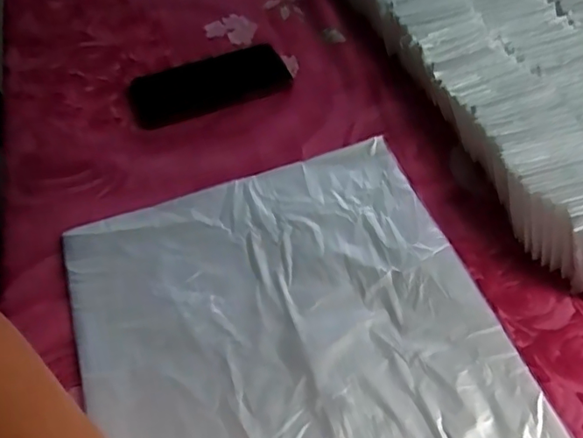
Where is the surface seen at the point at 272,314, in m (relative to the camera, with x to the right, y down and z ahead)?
(-0.015, 0.074, 0.419)

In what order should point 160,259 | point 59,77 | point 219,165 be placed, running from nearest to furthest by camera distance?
point 160,259
point 219,165
point 59,77

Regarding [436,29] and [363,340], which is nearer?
[363,340]

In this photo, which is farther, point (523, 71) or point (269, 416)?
point (523, 71)

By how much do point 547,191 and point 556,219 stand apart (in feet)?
0.076

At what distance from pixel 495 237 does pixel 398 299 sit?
109 millimetres

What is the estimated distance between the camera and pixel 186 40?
0.591 metres

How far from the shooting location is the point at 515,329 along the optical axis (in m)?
0.412

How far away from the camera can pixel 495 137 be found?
472 mm

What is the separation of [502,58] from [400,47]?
0.340 ft

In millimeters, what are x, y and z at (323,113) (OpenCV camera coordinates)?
(33, -108, 548)

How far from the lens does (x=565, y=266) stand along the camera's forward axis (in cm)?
42.7

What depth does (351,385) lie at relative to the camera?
0.384 meters

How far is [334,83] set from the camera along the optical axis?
56.4cm

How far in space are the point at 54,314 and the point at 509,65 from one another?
47.1 centimetres

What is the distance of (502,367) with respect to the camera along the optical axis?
0.391m

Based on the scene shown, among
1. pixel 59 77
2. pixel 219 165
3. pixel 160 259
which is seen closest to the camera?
pixel 160 259

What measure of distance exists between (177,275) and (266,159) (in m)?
0.146

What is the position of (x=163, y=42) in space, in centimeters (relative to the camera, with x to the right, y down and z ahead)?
(-14.3, -19.7, 59.7)

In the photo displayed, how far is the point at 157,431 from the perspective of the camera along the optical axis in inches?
14.36

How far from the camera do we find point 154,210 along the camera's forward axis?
0.475m

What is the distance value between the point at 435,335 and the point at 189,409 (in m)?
0.189

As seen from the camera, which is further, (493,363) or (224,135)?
(224,135)
